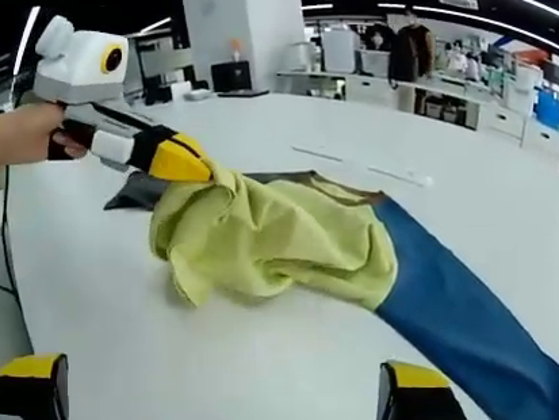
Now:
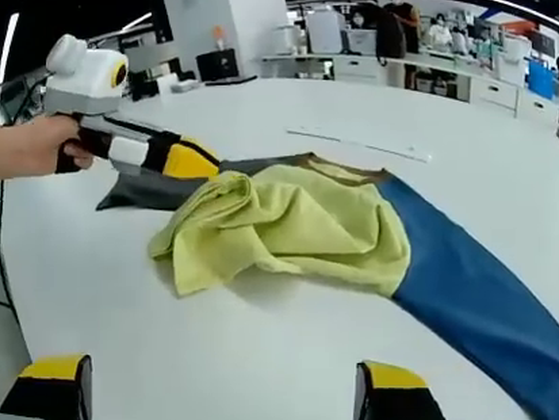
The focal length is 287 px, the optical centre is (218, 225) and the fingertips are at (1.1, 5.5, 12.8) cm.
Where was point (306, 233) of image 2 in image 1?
[299, 246]
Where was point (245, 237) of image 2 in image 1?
[237, 244]
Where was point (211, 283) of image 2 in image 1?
[204, 287]
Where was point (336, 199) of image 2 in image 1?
[332, 217]
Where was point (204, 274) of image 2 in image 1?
[198, 278]
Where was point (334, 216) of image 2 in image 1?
[329, 232]
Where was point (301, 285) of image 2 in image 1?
[290, 293]
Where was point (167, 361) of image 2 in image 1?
[157, 357]
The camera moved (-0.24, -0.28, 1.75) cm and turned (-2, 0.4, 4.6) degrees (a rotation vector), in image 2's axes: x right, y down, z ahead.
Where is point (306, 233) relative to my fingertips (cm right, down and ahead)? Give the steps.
Match in image 1: (299, 246)
Lens distortion: small
With the camera's turn undone = (299, 246) rotated by (2, -0.4, -4.6) degrees = (298, 229)
Disparity in x = 298 − 306 = -8 px, too small to triangulate
Estimated depth ≈ 25.9 cm
Right of the camera ≈ 8.2 cm
Down from the camera ≈ 0.8 cm
Offset = (right, down, depth) − fingertips = (8.2, 0.8, 25.9) − (1.1, 5.5, 12.8) = (7.1, -4.7, 13.1) cm
Between the fingers? no
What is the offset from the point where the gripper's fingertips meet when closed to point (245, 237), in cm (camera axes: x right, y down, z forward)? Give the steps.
Match in image 1: (237, 244)
Lens distortion: small
With the camera's turn undone = (237, 244) rotated by (2, -0.4, -4.6) degrees = (236, 232)
Disparity in x = 236 − 245 = -9 px, too small to triangulate
Estimated depth ≈ 26.1 cm
Right of the camera = (x − centre x) × depth ÷ focal length = (245 − 218) × 26.1 ÷ 287 = 2.5 cm
Down from the camera = (y − centre y) × depth ÷ focal length = (237 − 225) × 26.1 ÷ 287 = 1.1 cm
Offset = (right, down, depth) − fingertips = (2.5, 1.1, 26.1) − (1.1, 5.5, 12.8) = (1.4, -4.4, 13.3) cm
Between the fingers? no
